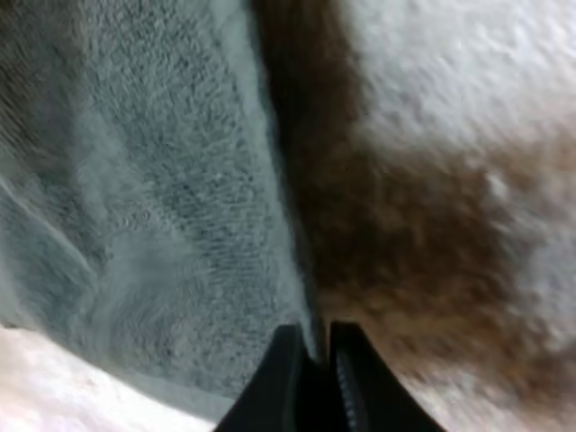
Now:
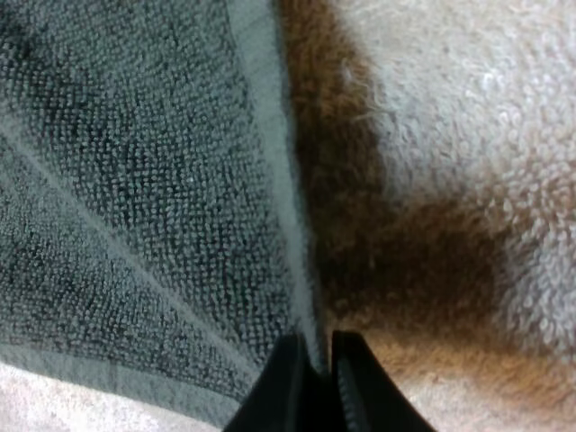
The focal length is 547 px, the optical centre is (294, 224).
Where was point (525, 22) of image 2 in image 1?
out of view
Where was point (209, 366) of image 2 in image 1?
out of view
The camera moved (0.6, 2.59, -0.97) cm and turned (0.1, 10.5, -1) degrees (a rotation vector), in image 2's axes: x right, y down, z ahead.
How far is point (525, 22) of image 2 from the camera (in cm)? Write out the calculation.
In image 1: out of view, so can't triangulate
Depth by eye ≈ 9.6 cm
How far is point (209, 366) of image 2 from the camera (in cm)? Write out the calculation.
In image 1: out of view, so can't triangulate
Depth by eye ≈ 15.1 cm
